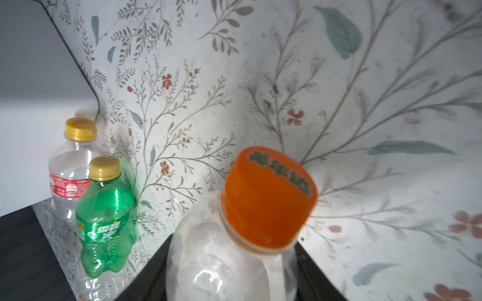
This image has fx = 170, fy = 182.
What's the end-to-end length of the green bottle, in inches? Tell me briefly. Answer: Around 6.0 inches, longest side.
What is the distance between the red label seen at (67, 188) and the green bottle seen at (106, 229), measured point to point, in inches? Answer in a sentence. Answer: My estimate is 2.9 inches.
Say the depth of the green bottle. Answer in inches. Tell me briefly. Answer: Roughly 8.0 inches from the viewpoint.
